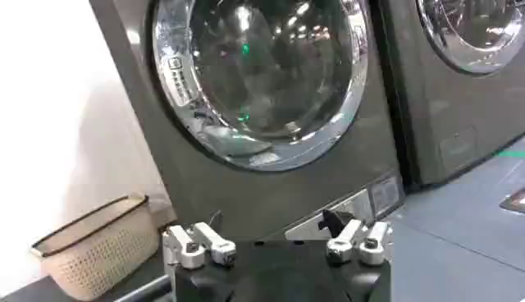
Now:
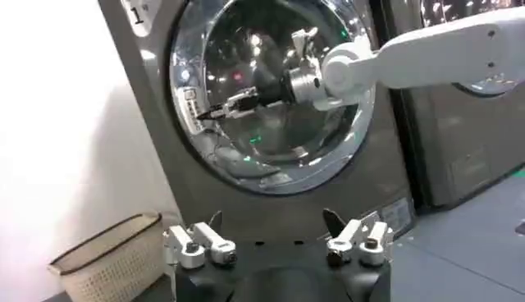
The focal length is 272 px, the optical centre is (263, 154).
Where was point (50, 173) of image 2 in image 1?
[29, 154]
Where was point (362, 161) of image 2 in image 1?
[351, 141]
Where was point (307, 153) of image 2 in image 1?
[299, 128]
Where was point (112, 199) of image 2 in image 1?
[97, 182]
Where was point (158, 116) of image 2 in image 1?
[142, 87]
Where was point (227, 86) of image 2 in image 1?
[214, 60]
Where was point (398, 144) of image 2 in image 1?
[389, 123]
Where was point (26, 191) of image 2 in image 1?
[3, 173]
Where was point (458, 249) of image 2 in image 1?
[446, 226]
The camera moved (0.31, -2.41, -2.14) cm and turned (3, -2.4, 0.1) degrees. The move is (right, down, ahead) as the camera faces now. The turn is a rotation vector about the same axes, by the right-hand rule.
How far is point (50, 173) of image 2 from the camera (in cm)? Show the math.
Match in image 1: (29, 154)
Lens distortion: small
Without the rotation = (29, 154) rotated by (-3, 2.4, -0.1) degrees = (48, 168)
Shift in y = 168 - 173 = -5 px, too small to triangulate
Estimated depth ~ 139.3 cm
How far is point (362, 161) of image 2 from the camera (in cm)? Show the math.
Match in image 1: (351, 141)
Lens distortion: small
Without the rotation = (351, 141) rotated by (-3, 2.4, -0.1) degrees = (364, 155)
Shift in y = 155 - 161 = -6 px, too small to triangulate
Estimated depth ~ 79.6 cm
